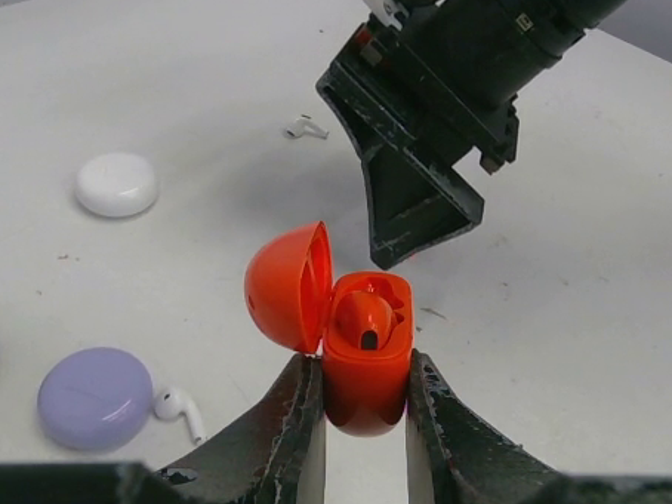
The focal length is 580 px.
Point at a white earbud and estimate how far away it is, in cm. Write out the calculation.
Location: (170, 403)
Endpoints: (157, 394), (203, 427)
Size in the image = √((203 - 157)² + (427 - 394)²) = 57 px
Real size ≈ 2.7 cm
Distance from the camera = focal length × real size / size in the image = 580 × 2.7 / 57 = 27.5 cm
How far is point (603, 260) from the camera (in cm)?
40.2
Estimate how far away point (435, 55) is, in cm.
25.8
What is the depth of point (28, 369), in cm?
28.3
